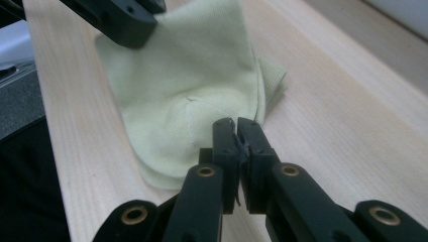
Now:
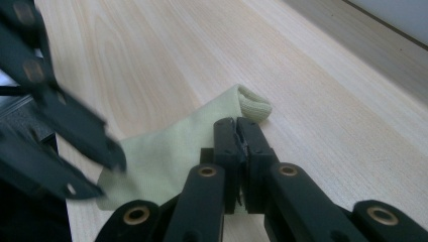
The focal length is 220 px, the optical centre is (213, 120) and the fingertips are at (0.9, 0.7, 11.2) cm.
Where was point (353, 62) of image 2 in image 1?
[364, 55]
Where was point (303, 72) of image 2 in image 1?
[315, 63]
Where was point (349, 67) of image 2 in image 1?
[360, 60]
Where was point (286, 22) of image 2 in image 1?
[296, 13]
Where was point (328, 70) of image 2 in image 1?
[339, 62]
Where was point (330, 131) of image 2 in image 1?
[343, 122]
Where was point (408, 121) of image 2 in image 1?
[417, 114]
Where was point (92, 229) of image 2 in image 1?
[92, 220]
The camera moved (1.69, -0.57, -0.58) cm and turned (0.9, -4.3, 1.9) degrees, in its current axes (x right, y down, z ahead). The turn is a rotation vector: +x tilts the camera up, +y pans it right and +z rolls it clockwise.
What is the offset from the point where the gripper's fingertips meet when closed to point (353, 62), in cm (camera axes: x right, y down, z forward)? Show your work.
Same point in image 1: (364, 55)
Lens distortion: small
Without the rotation = (364, 55) rotated by (-0.9, 4.3, -1.9) degrees = (386, 50)
Shift in x = 386 - 353 = 33 px
Pixels from centre = 386 - 213 = 173 px
Depth = (focal length * move right - pixels from centre * move ahead) / shift = (220 * 1.69 - 173 * (-0.58)) / 33 = (371.8 - (-100.34)) / 33 = 472.14 / 33 = 14.3 cm
Right of the camera ~ 9.2 cm
Down from the camera ~ -3.9 cm
From the fingertips = (right, down, depth) - fingertips = (9.2, -3.9, 14.3) - (0.9, 0.7, 11.2) = (8.3, -4.6, 3.1) cm
Is that point where the fingertips would close? no
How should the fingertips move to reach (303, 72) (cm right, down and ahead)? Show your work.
Same point in image 1: (315, 63)
Lens distortion: small
Without the rotation = (315, 63) rotated by (-0.9, 4.3, -1.9) degrees = (333, 61)
Shift in x = 333 - 303 = 30 px
Pixels from centre = 333 - 213 = 120 px
Depth = (focal length * move right - pixels from centre * move ahead) / shift = (220 * 1.69 - 120 * (-0.58)) / 30 = (371.8 - (-69.6)) / 30 = 441.4 / 30 = 14.7 cm
Right of the camera = (x - centre x) * depth / focal length = (303 - 213) * 14.7 / 220 = 6.0 cm
Down from the camera = (y - centre y) * depth / focal length = (72 - 120) * 14.7 / 220 = -3.2 cm
From the fingertips = (right, down, depth) - fingertips = (6.0, -3.2, 14.7) - (0.9, 0.7, 11.2) = (5.1, -3.9, 3.5) cm
Is that point where the fingertips would close? no
